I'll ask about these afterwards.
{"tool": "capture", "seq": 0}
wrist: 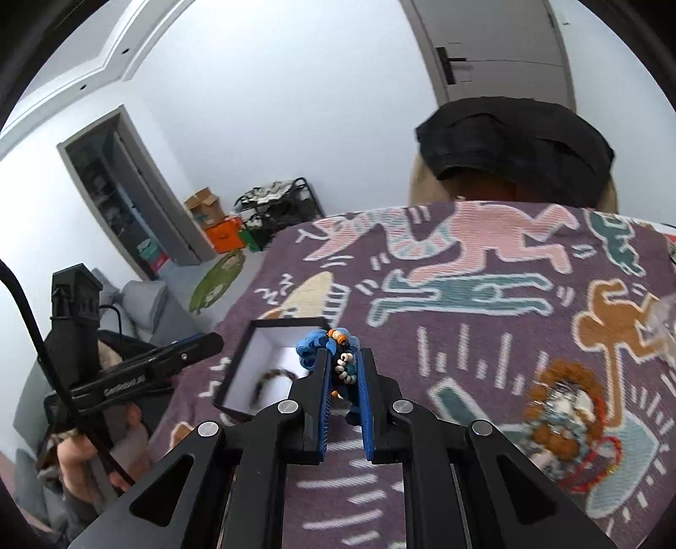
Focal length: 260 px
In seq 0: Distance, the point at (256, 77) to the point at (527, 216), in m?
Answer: approx 1.82 meters
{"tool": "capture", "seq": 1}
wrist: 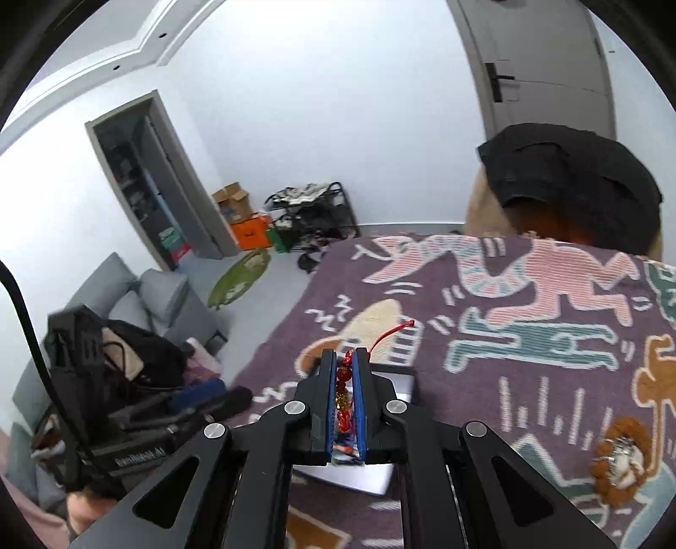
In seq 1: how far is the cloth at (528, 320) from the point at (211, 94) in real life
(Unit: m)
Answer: It comes to 2.49 meters.
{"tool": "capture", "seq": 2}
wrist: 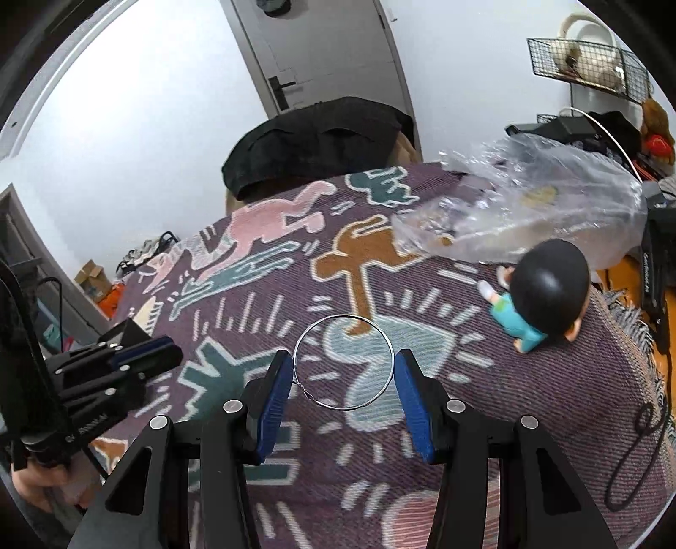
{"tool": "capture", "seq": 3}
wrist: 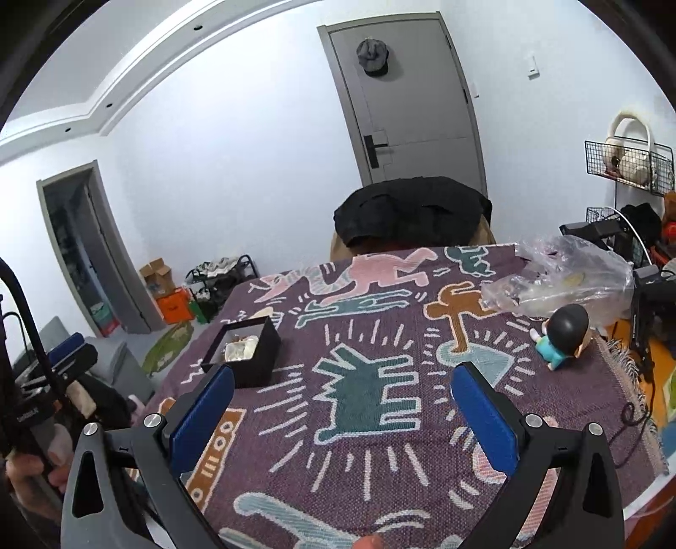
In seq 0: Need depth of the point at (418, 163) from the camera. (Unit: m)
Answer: The depth is 0.54 meters.
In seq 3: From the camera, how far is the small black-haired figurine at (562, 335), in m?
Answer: Its depth is about 0.22 meters.
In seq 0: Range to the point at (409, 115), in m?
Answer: Its depth is about 1.24 meters.
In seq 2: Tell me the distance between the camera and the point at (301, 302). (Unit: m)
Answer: About 0.28 meters.
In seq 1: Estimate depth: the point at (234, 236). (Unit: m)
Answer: The depth is 2.52 meters.
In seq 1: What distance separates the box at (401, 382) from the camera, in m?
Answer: That's 0.22 meters.
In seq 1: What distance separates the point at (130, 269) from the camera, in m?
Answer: I'd say 1.62 meters.
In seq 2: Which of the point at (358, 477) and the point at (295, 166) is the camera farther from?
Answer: The point at (295, 166) is further.
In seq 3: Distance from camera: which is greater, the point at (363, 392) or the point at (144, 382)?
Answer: The farther one is the point at (144, 382).
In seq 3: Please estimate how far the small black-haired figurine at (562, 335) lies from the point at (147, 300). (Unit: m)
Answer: Roughly 3.11 meters.
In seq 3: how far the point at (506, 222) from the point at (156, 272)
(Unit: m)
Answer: About 3.00 meters, straight-line.
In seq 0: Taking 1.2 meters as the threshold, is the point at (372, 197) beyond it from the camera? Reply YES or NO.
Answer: YES.
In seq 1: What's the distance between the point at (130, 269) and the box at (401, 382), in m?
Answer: About 2.29 meters apart.
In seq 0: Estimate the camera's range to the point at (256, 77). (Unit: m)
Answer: It's 1.23 meters away.
